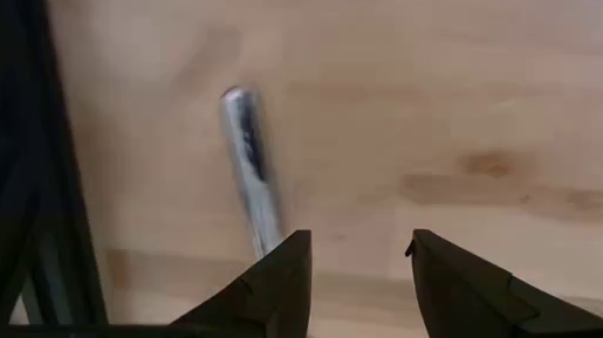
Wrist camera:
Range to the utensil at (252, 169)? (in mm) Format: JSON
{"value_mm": 149}

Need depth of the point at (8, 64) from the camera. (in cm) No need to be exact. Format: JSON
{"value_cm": 13}

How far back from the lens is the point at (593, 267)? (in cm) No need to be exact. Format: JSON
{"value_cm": 15}

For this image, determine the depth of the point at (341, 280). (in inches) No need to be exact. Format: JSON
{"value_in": 6}

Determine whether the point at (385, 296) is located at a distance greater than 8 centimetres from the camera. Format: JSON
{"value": true}

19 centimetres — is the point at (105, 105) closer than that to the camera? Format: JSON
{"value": true}

